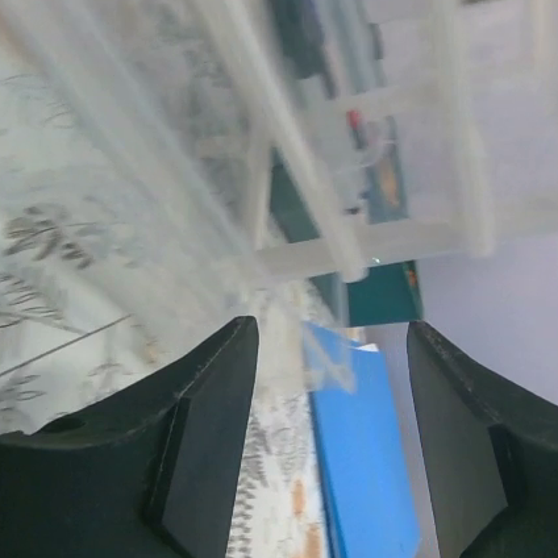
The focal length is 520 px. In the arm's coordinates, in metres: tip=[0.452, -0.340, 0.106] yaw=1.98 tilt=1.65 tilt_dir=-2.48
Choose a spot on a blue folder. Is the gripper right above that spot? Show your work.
Blue folder: at (374, 528)
Where the gripper would land: (77, 387)
Error right in the picture ~ 0.336 m
Error up in the picture ~ 0.124 m (as if seen from straight overhead; perspective puts the point's pixel below the landing spot)
Picture right, in the arm's axes = (cos(yaw), sin(yaw)) = (cos(1.98), sin(1.98)) = (-0.398, 0.917)
Picture up, in the arm's axes = (-sin(yaw), cos(yaw)) = (-0.917, -0.398)
Move = error right * picture right + error up * picture up = 0.336 * (-0.398, 0.917) + 0.124 * (-0.917, -0.398) = (-0.247, 0.259) m
Goal = tip + move = (0.452, -0.340) + (-0.247, 0.259) = (0.205, -0.081) m
Length of the move = sqrt((-0.247)**2 + 0.259**2) = 0.358 m
Lined up (within 0.02 m)? 0.358 >= 0.02, so no
